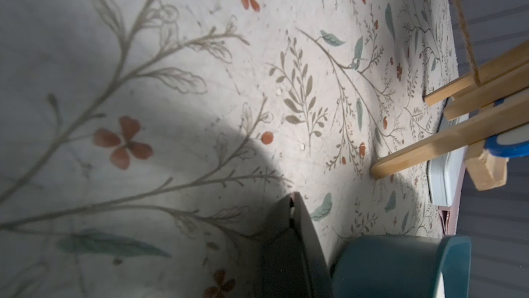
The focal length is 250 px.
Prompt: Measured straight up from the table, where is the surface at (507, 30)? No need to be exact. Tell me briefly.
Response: Its height is 0.08 m.

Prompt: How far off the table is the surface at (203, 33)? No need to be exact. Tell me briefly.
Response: Its height is 0.00 m.

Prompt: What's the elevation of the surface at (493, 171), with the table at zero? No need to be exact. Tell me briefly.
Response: Its height is 0.08 m.

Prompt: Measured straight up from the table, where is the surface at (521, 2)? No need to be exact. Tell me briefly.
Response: It's 0.09 m up.

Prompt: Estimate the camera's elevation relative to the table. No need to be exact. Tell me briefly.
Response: It's 0.09 m up.

